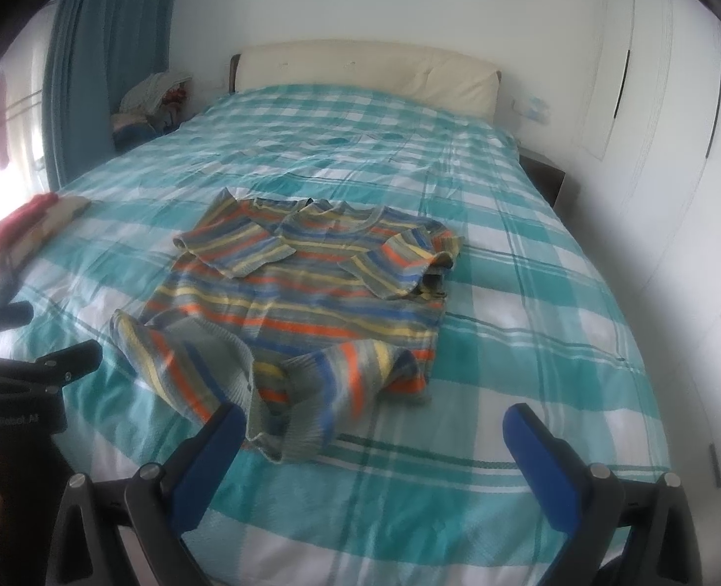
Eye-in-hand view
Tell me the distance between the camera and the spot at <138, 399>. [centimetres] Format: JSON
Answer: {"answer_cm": 21.7}
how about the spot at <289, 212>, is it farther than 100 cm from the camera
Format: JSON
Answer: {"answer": false}
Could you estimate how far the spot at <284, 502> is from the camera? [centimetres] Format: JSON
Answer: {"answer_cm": 17.7}
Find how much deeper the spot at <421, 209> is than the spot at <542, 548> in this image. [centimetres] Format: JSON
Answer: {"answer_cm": 38.7}
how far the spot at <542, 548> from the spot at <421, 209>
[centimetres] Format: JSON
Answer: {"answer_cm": 52.5}
